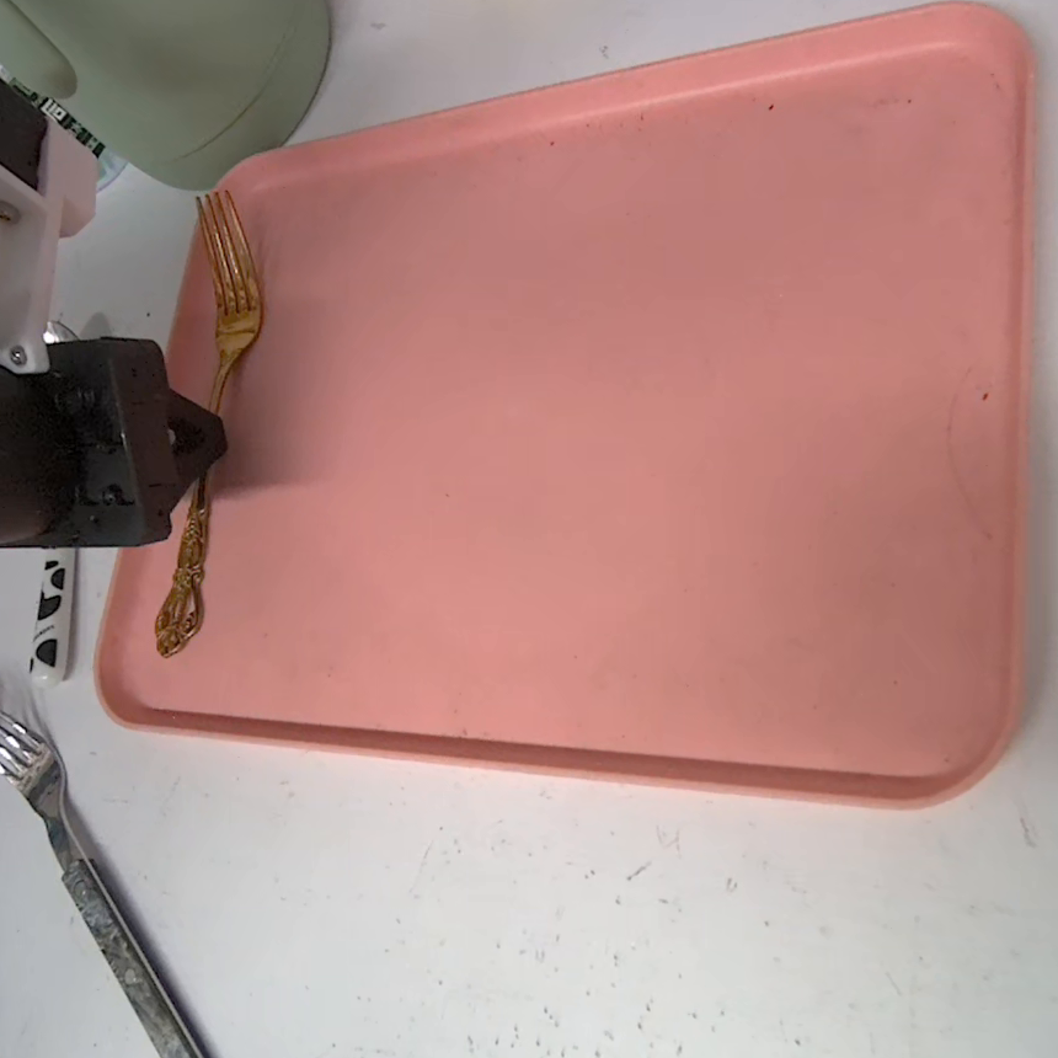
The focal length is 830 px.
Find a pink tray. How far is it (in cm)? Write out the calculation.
Position in the image: (630, 394)
Edge pixels: (555, 769), (577, 83)
Size in the image = sqrt((577 - 555)^2 + (769 - 83)^2) = 686 px
Real size: about 27.2 cm
Distance = focal length * real size / size in the image = 830 * 27.2 / 686 = 32.9 cm
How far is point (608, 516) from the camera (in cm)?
31.3
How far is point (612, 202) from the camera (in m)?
0.343
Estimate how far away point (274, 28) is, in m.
0.382
